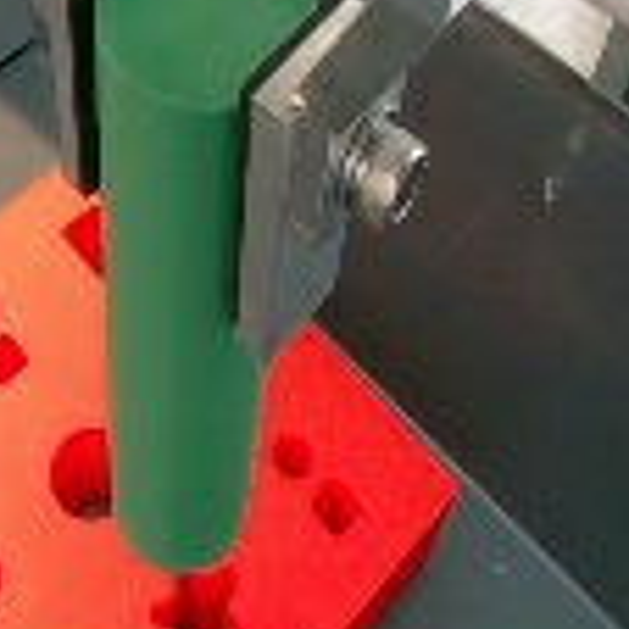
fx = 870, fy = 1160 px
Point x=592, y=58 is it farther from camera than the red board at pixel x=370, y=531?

yes

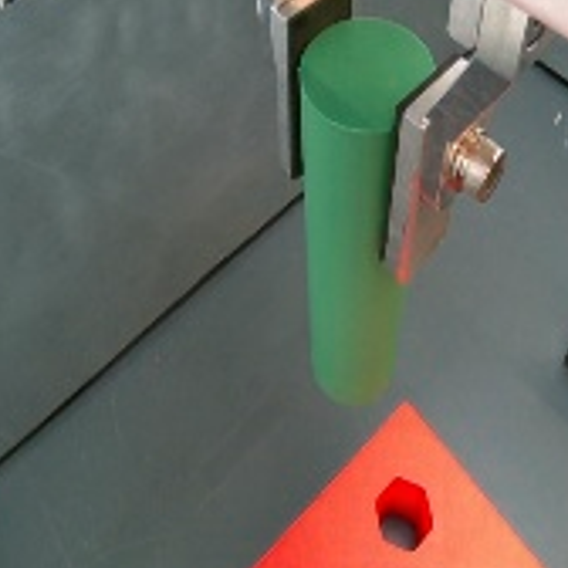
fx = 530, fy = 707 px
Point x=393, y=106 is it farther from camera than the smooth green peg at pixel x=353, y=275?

no

